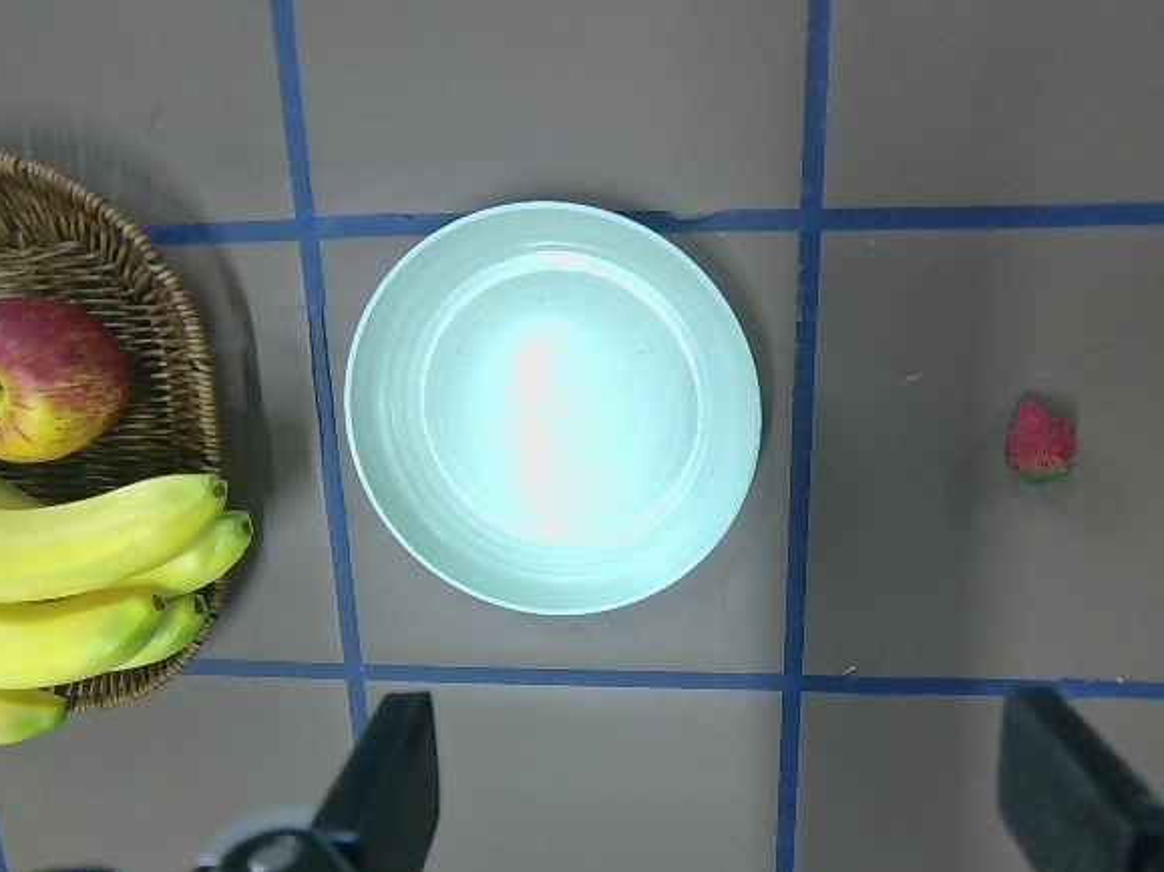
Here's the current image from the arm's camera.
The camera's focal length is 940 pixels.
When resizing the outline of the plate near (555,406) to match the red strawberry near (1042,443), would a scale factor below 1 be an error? no
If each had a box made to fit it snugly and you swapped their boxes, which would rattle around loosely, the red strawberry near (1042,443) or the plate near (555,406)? the red strawberry
